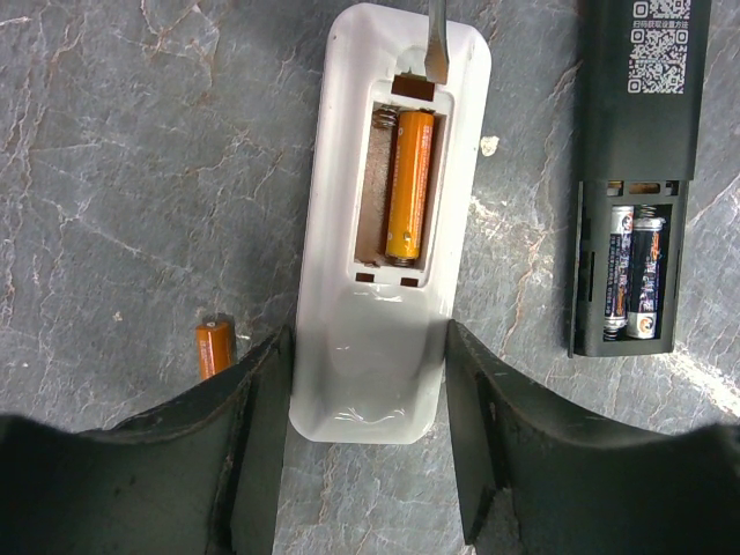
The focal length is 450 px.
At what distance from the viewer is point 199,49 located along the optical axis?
0.455 feet

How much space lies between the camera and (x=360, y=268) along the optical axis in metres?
0.14

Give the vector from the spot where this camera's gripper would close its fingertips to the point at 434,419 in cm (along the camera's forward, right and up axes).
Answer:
(0.5, 2.2, -2.8)

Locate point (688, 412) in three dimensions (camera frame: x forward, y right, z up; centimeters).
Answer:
(17.6, 12.2, -5.2)

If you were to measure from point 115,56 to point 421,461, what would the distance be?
0.554ft

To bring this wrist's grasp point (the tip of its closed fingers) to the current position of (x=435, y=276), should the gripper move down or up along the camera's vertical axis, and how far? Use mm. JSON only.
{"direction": "up", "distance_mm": 20}

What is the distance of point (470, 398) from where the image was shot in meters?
0.11

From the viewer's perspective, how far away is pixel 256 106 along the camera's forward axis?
0.14 metres

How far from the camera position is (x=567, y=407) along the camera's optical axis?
83mm

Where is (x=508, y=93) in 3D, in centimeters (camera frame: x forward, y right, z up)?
(15.0, 4.4, 6.2)

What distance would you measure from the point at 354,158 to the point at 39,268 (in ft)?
0.35

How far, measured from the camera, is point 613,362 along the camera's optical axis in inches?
6.66

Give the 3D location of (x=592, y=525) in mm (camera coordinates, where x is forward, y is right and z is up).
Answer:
(56, 27, -31)

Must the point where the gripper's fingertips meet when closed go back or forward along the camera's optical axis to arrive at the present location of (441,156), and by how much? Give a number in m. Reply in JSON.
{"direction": "back", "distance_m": 0.018}

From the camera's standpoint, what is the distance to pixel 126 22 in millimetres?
136

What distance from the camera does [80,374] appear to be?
14.9cm

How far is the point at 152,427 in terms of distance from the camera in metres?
0.07

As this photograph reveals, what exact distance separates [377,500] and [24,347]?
0.13m

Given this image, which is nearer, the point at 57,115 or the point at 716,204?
the point at 57,115

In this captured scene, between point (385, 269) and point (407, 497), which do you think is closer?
point (385, 269)

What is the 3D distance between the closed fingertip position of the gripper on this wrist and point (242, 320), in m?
0.04

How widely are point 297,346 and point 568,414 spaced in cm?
8.7

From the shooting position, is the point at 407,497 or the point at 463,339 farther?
the point at 407,497

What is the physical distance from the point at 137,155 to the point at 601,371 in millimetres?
178

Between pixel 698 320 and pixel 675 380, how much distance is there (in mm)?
25
